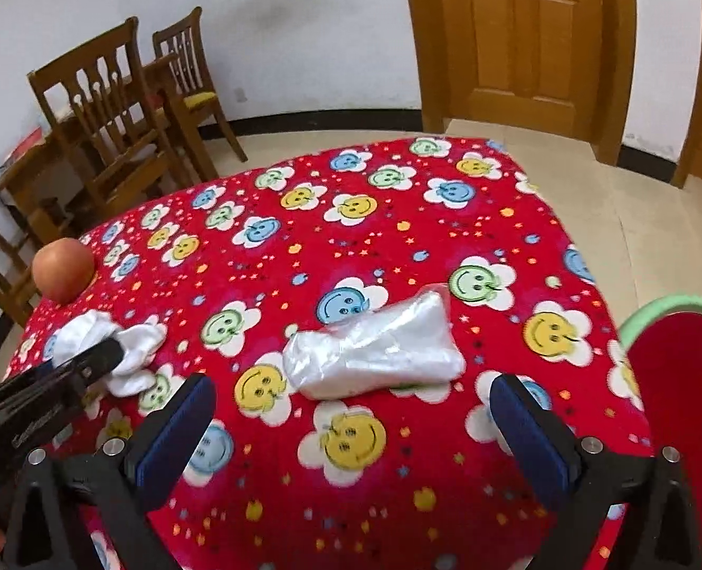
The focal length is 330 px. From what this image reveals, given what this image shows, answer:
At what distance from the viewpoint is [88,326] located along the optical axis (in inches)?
6.34

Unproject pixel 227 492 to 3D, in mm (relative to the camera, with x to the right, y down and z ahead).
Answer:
(-57, 95, 119)

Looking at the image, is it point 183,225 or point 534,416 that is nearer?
point 534,416

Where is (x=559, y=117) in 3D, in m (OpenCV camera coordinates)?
(1.037, -0.833, 1.225)

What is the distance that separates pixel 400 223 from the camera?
8.34 inches

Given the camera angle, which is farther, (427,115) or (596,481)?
(427,115)

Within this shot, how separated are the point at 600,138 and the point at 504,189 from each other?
1.491 m

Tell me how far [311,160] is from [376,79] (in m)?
1.377

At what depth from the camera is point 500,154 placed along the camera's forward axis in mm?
249

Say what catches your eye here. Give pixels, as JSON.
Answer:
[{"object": "crumpled clear plastic bag", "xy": [374, 348]}]

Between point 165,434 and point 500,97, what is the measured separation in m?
1.759

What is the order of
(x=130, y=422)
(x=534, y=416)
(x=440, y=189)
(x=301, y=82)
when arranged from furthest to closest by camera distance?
(x=301, y=82) > (x=440, y=189) > (x=130, y=422) > (x=534, y=416)

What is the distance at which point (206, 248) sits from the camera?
0.238 meters

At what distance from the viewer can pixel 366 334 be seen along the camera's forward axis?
0.413 ft

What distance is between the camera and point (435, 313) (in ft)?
0.412

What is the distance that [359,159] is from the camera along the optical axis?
0.280 meters

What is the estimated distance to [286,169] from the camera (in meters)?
0.288

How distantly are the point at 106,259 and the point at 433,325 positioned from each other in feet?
1.107
